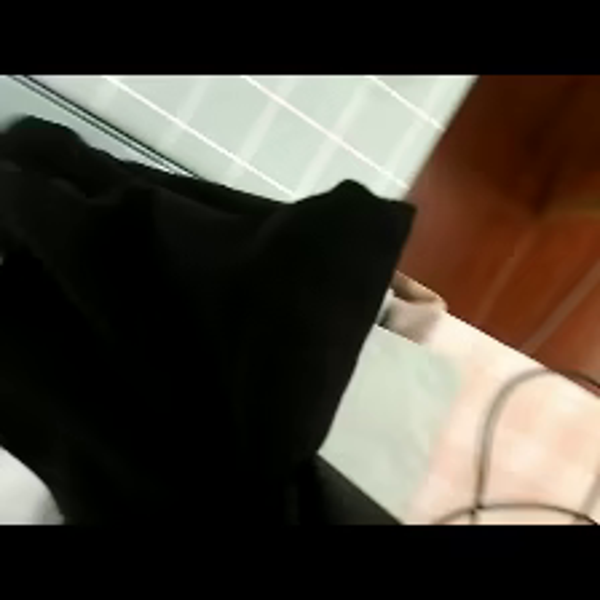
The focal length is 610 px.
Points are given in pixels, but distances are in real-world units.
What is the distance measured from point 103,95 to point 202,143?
0.076 meters

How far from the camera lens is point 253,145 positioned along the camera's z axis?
46.9cm

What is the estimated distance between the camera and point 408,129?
0.500 metres

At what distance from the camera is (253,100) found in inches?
18.26

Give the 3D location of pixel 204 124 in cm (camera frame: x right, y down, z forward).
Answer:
(-4.1, -15.6, 45.7)

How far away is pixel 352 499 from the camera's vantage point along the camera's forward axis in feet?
0.471

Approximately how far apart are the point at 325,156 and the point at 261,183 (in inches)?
2.24

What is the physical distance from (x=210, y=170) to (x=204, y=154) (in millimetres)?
12

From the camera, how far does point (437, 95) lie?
1.645 ft

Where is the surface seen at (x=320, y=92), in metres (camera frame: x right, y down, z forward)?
(0.046, -0.187, 0.476)

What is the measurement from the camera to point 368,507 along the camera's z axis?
14.1 cm

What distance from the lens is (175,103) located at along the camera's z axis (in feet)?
1.475

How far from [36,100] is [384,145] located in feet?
0.867

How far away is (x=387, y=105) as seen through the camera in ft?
1.613

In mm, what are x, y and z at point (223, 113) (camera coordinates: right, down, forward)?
(-27, -165, 460)

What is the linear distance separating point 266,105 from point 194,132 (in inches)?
2.36

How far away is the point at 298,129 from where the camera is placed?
476 millimetres

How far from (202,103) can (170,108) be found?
0.080 feet
